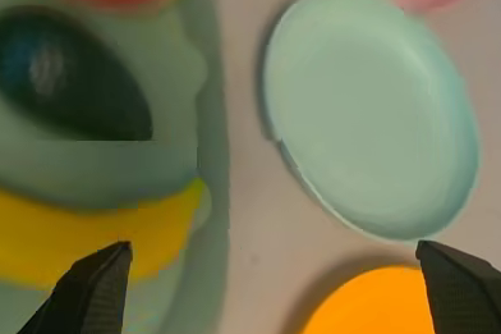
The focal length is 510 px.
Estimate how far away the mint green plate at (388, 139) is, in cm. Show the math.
True size ≈ 18.6 cm
Edges: (296, 1), (446, 226)
Size in pixels = √((446 - 296)² + (226 - 1)²) = 270 px
Depth = focal length × true size / size in pixels = 510 × 18.6 / 270 = 35.1 cm
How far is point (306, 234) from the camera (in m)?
0.33
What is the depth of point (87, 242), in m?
0.24
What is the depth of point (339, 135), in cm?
34.2
